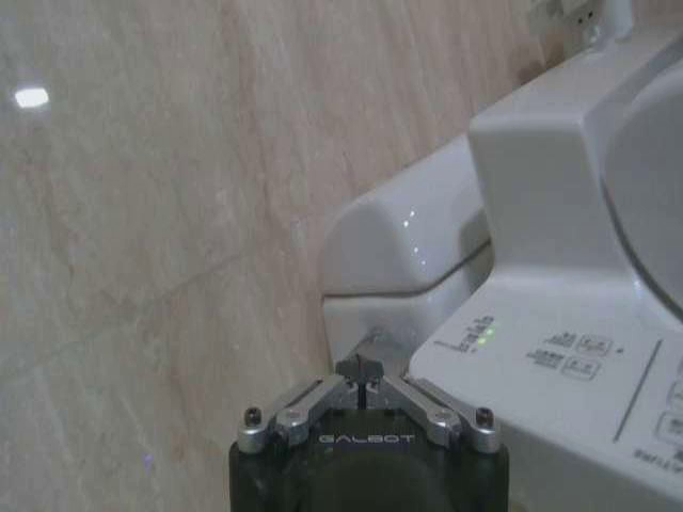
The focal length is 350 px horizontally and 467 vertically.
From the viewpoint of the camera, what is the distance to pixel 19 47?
29.7 cm

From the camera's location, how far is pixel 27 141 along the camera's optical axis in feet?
0.949

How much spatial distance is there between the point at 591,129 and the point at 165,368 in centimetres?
34.5

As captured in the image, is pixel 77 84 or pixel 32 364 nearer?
pixel 32 364

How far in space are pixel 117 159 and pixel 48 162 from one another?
0.050 meters

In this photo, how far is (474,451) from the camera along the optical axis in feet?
0.400

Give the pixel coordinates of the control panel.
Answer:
(582, 363)

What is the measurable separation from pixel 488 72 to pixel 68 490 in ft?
2.352

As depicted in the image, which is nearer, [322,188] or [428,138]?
[322,188]

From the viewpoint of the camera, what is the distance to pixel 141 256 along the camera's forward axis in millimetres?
316

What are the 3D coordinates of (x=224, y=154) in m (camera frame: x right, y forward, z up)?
(-0.124, 0.365, 0.087)

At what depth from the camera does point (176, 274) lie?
0.328 meters

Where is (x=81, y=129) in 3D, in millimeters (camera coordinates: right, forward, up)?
(-232, 308, 90)

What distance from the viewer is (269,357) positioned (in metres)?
0.358

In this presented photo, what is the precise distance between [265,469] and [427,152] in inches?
18.25

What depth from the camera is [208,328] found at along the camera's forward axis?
335mm

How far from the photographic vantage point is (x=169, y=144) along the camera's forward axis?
34.0 centimetres
